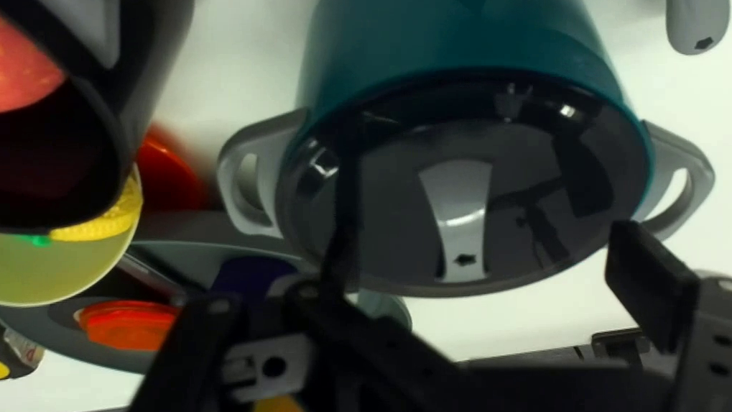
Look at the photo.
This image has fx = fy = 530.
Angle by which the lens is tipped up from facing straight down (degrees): 54°
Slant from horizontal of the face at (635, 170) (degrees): 8°
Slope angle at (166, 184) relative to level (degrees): 11°
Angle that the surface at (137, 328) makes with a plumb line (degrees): 86°
